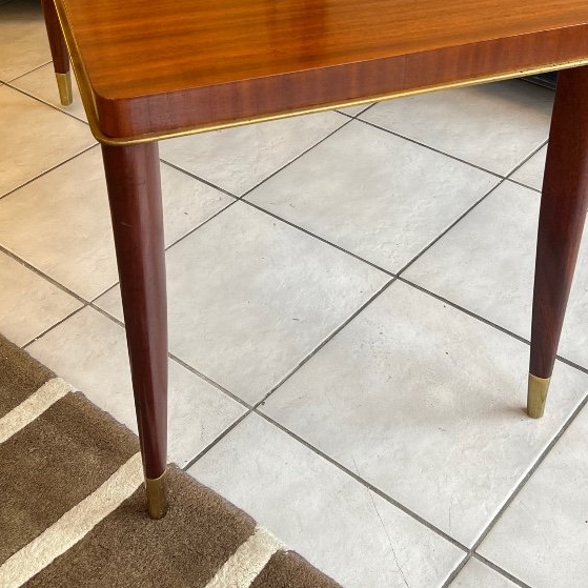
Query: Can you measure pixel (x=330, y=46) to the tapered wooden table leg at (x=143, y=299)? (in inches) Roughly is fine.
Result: 13 inches
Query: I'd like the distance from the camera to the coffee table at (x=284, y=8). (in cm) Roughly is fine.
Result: 139 centimeters
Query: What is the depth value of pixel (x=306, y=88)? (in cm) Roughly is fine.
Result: 131 centimeters
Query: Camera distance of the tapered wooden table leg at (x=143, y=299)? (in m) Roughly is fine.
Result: 1.39 meters
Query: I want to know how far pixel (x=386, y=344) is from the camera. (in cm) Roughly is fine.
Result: 179 centimeters
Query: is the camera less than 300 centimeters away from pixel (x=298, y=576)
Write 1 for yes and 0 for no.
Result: 1
